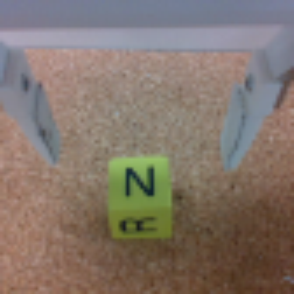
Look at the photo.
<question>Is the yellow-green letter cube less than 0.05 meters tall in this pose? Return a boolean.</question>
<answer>true</answer>
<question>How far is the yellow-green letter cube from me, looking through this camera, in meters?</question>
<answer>0.198 meters</answer>
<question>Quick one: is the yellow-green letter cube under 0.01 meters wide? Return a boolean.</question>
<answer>false</answer>
